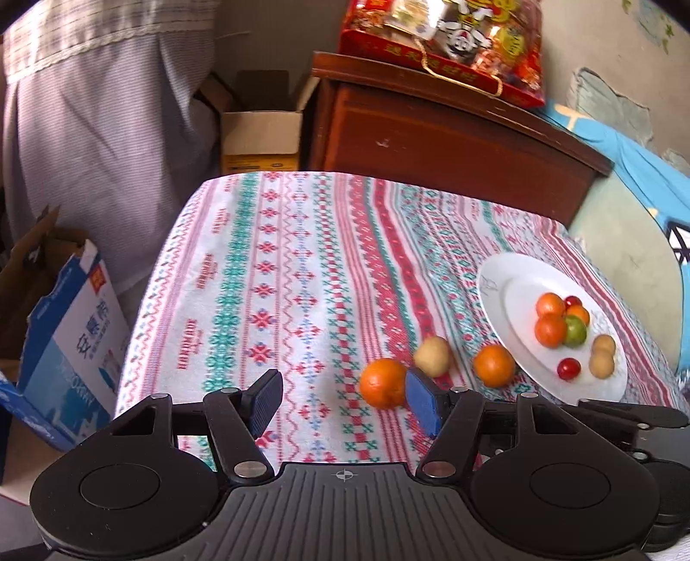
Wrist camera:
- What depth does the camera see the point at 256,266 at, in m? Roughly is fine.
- Estimated at 0.26 metres.
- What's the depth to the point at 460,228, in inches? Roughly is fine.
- Its depth is about 15 inches.
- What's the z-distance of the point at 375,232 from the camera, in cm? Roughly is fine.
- Looks like 33 centimetres.
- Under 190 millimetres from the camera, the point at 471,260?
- No
